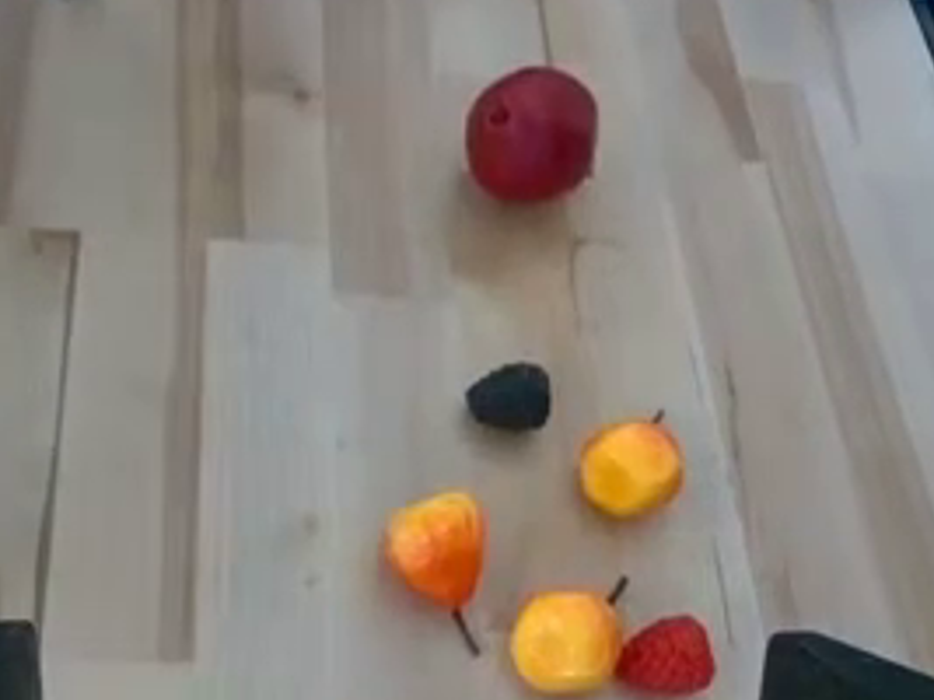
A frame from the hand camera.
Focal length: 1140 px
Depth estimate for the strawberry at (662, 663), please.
Roughly 325 millimetres.
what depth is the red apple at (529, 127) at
Roughly 389 millimetres.
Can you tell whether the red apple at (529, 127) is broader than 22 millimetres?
Yes.
